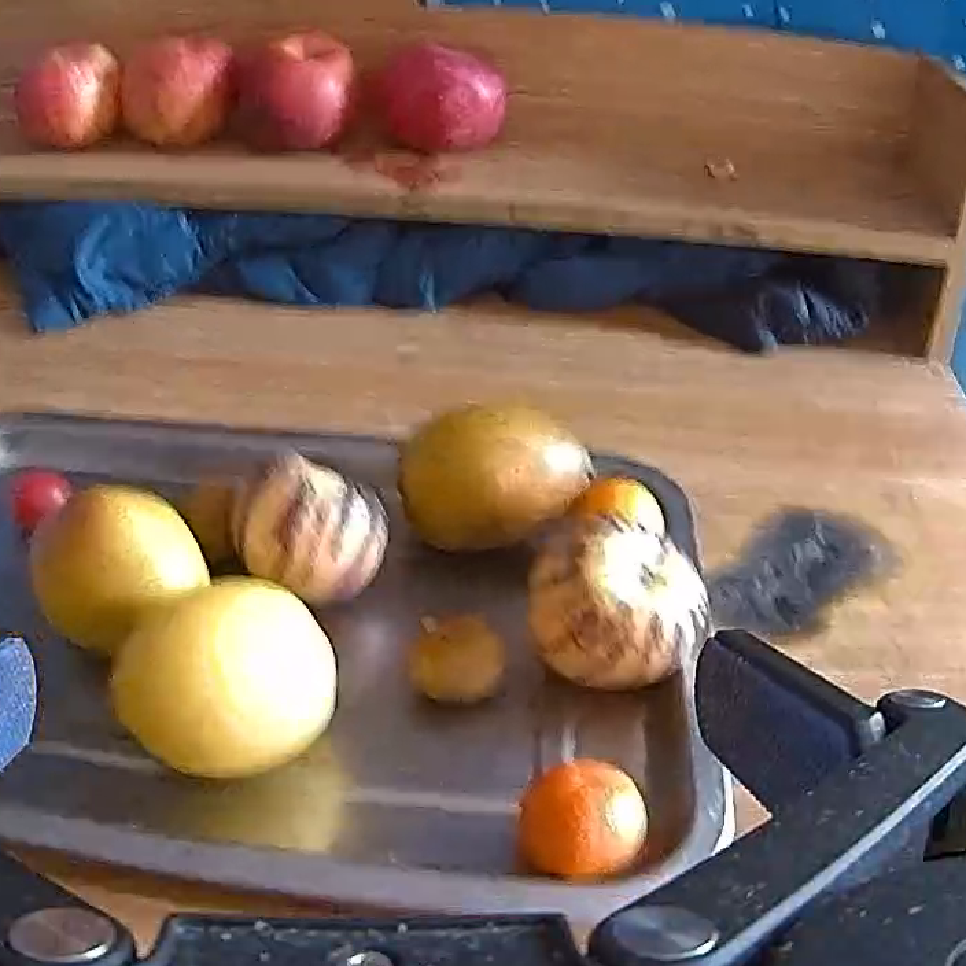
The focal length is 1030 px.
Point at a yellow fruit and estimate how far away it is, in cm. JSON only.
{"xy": [227, 681], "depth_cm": 26.8}
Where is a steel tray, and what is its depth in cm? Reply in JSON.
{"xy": [394, 817], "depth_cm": 27.7}
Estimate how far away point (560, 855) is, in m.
0.24
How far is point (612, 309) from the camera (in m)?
0.53
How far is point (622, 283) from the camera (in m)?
0.52
